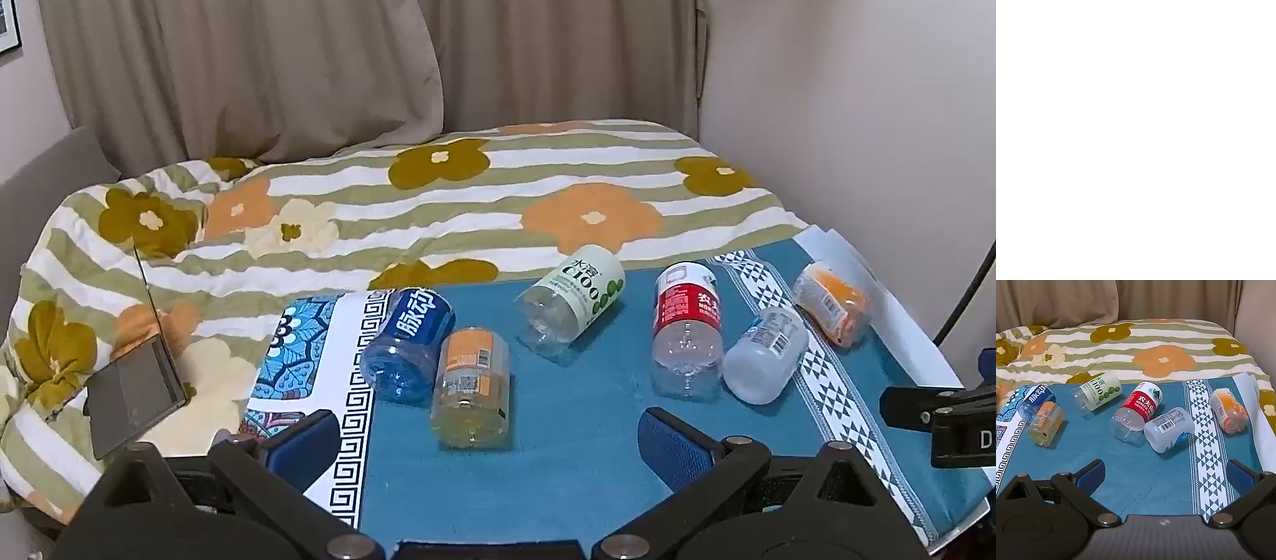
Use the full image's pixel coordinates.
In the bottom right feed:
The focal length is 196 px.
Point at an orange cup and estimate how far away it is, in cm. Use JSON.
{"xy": [1229, 410], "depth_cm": 35.6}
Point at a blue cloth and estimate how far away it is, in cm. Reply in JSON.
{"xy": [1161, 471], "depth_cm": 32.9}
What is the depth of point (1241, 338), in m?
1.28
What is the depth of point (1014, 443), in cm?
35.3
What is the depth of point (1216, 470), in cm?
32.9
